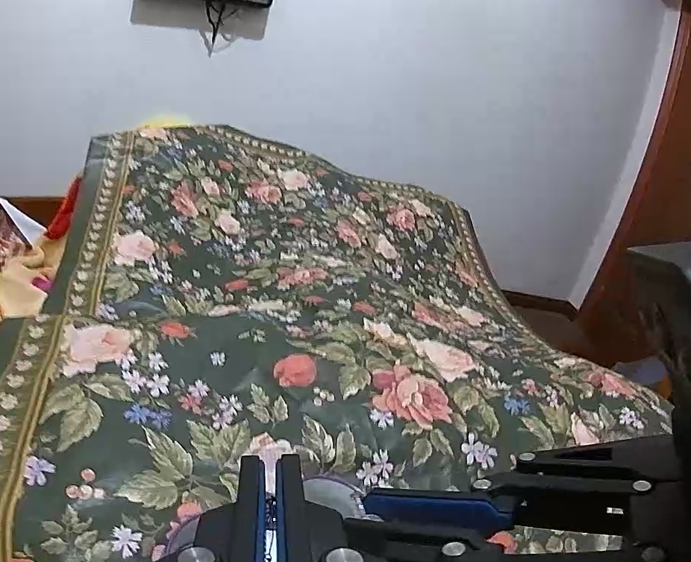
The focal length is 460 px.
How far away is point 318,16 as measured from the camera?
1.327 meters

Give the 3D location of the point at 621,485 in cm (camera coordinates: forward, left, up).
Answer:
(12.6, -9.9, -6.4)

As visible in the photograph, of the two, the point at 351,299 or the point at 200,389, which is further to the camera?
the point at 351,299

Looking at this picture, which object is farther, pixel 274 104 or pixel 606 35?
pixel 606 35

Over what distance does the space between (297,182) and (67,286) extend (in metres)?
0.465

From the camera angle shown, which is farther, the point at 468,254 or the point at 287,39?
the point at 287,39

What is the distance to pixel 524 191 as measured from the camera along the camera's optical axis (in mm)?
1924

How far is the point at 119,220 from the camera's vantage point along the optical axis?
1.665 ft

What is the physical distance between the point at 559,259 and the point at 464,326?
181.5 centimetres

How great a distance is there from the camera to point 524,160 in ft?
6.048

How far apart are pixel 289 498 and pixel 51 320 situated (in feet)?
0.899

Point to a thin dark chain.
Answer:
[271, 528]

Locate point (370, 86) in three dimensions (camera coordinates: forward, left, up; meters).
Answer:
(1.503, -0.105, 0.678)

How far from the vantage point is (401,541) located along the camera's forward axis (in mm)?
130

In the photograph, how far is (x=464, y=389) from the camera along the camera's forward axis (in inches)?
12.62

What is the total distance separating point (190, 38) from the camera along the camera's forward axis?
4.048 feet

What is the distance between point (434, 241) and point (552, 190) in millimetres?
1423

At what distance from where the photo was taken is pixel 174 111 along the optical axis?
1.333m
